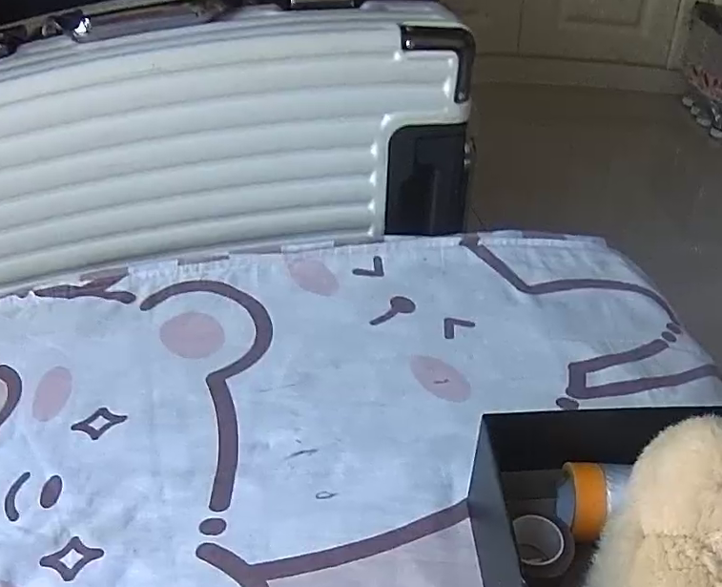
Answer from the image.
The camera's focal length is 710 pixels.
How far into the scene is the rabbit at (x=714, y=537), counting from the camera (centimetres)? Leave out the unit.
25.9

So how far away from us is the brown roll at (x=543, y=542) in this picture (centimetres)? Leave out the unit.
32.7

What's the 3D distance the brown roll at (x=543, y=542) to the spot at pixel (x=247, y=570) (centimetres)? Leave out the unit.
15.0

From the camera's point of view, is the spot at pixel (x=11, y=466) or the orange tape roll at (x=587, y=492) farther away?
spot at pixel (x=11, y=466)

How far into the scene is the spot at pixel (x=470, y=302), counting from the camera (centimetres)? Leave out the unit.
51.7

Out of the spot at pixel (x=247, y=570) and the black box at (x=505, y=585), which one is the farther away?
spot at pixel (x=247, y=570)

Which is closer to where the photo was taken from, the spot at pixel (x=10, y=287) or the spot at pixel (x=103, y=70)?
spot at pixel (x=103, y=70)

